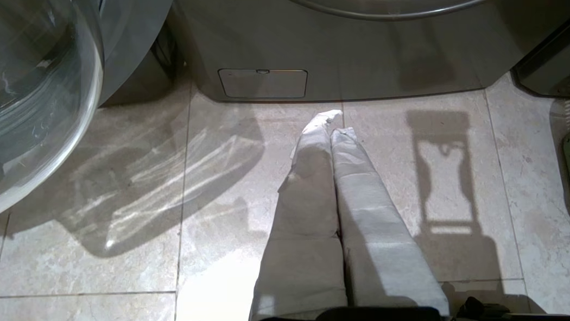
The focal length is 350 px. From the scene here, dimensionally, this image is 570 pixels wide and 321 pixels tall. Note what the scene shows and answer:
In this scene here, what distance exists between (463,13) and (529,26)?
14.2cm

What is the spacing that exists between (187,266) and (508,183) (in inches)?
26.40

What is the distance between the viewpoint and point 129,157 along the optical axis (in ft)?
2.397

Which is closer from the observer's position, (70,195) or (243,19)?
(243,19)

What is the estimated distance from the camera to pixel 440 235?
0.692 meters

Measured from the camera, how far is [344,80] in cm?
67.9

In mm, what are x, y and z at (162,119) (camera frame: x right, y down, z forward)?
(-259, -87, 756)

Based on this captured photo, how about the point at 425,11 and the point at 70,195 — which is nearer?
the point at 425,11

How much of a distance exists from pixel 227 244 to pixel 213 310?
11.9cm

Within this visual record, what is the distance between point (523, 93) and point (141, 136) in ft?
2.787

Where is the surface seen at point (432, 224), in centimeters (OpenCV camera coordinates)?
(29.6, 12.7, 69.9)

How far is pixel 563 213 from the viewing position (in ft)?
2.304

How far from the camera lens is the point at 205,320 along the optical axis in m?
0.650

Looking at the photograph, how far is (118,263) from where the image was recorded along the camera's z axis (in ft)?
2.221

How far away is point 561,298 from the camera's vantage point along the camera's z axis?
65.6 centimetres

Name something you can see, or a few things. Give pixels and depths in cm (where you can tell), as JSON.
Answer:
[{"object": "door", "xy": [14, 79]}, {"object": "washer", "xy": [361, 46], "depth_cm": 57.5}]

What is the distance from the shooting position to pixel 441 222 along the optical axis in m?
0.700
